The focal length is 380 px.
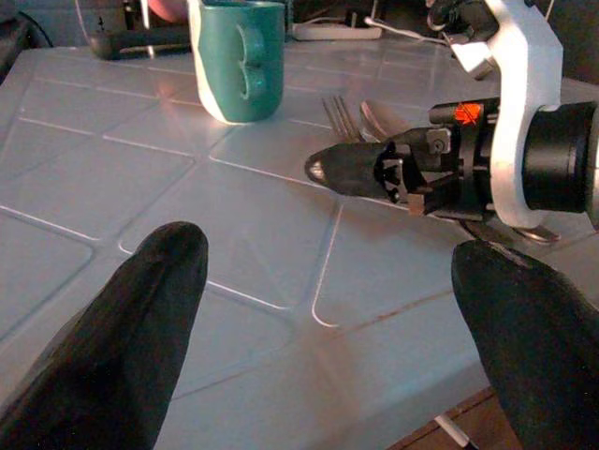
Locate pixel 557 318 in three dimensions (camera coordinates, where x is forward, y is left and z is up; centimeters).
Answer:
(6.6, -4.4, -1.6)

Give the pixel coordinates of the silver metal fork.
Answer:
(338, 114)

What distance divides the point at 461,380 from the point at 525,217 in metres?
0.081

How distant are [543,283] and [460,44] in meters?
0.141

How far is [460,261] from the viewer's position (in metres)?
0.097

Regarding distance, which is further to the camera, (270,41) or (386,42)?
(386,42)

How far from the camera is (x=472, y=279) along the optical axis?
9.1cm

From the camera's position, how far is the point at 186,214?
225 mm

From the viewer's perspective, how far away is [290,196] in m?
0.248

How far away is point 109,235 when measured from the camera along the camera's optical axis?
20.4 centimetres

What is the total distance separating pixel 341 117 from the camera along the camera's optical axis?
365mm

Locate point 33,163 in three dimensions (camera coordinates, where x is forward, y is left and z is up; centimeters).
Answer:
(26.8, 19.4, 4.4)

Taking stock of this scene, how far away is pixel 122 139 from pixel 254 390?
0.826ft

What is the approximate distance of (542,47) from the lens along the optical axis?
159 mm

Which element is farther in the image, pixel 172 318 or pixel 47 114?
pixel 47 114

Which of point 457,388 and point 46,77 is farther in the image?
point 46,77

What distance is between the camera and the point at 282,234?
215 millimetres

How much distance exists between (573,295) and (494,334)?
18 millimetres
